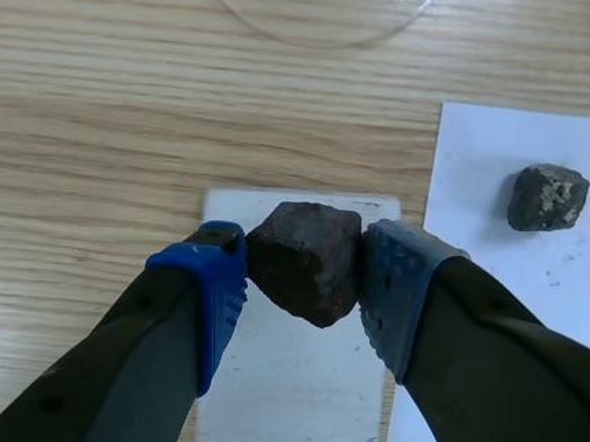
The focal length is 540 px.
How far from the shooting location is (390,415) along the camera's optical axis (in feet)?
0.619

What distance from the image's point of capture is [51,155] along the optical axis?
0.564 feet

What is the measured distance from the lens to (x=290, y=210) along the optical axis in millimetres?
135

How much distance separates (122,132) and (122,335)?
0.100 m

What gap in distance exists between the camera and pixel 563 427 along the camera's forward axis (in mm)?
78

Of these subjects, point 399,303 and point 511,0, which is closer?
point 399,303

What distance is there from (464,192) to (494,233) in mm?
17

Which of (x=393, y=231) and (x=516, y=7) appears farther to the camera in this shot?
(x=516, y=7)

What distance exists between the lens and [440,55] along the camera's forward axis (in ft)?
0.569

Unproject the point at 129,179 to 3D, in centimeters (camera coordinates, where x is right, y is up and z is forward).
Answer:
(-5.4, 1.3, 17.4)

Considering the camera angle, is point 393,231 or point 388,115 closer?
point 393,231

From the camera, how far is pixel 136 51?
169 mm

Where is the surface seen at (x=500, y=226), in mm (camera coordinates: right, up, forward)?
(67, -2, 181)

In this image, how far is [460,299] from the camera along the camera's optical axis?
0.336 feet

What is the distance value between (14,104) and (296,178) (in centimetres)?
9.4

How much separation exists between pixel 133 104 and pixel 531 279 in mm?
143

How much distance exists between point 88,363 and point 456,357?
67mm

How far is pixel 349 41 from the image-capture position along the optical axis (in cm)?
17.1

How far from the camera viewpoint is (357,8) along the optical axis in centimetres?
17.0

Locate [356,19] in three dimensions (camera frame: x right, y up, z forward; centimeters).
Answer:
(1.9, 6.2, 17.1)

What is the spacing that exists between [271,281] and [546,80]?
0.111 meters

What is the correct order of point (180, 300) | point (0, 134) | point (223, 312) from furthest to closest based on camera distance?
point (0, 134), point (223, 312), point (180, 300)

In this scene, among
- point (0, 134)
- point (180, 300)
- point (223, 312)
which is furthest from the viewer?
point (0, 134)
